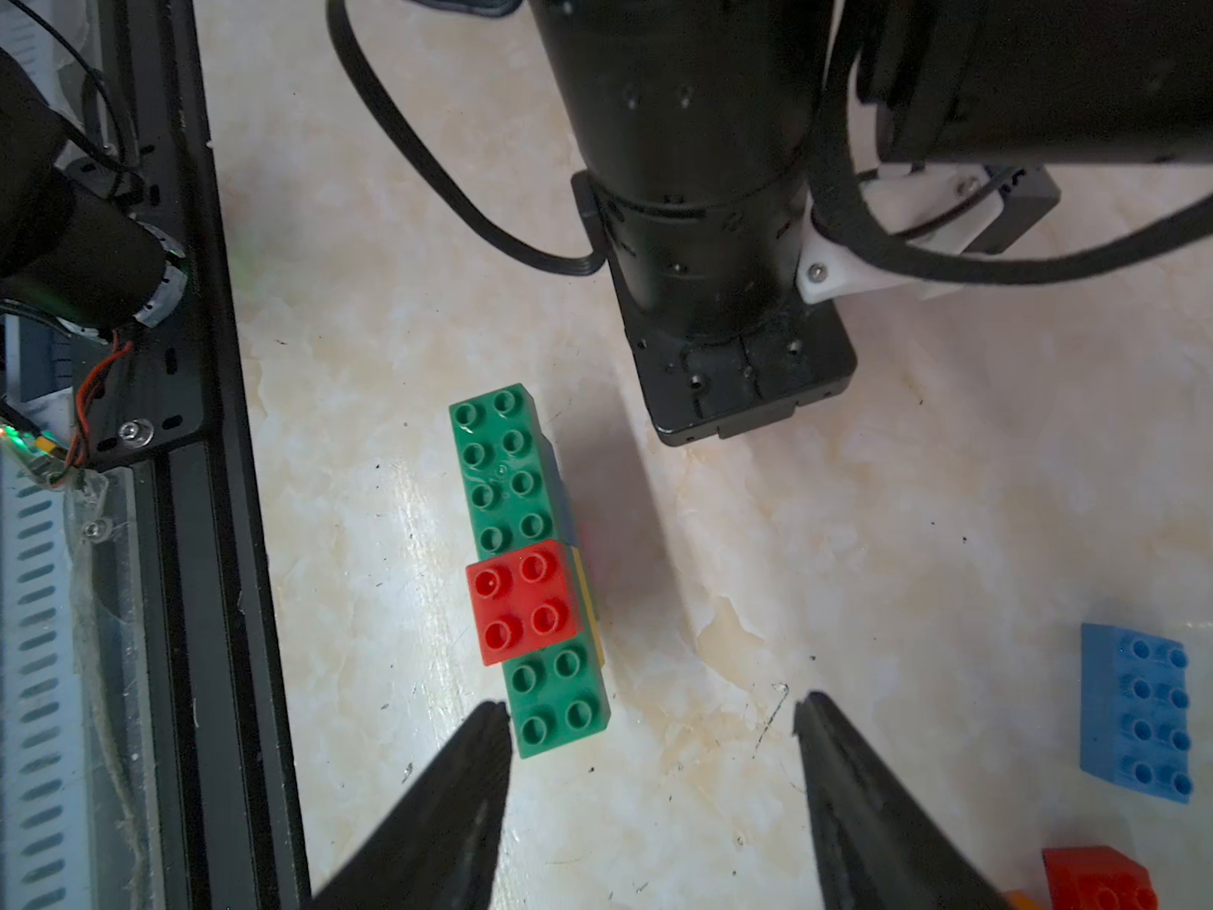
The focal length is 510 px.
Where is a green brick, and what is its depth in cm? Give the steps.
Location: (501, 447)
Edge pixels: (464, 482), (545, 462)
Span in pixels = √((545 − 464)² + (482 − 462)²) = 83 px
Actual span ≈ 3.3 cm
Distance = focal length × actual span ÷ span in pixels = 510 × 3.3 ÷ 83 = 20.3 cm
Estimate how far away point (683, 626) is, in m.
0.260
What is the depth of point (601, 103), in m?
0.099
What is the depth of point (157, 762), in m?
0.244
